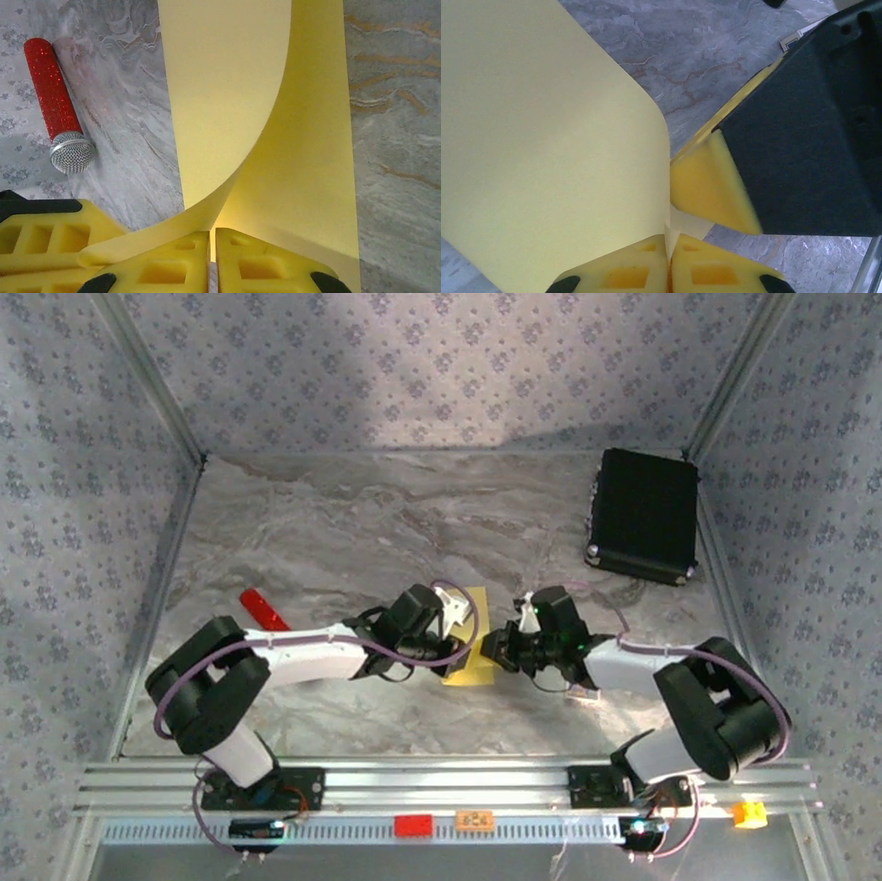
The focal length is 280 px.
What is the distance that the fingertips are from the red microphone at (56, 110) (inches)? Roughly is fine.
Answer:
13
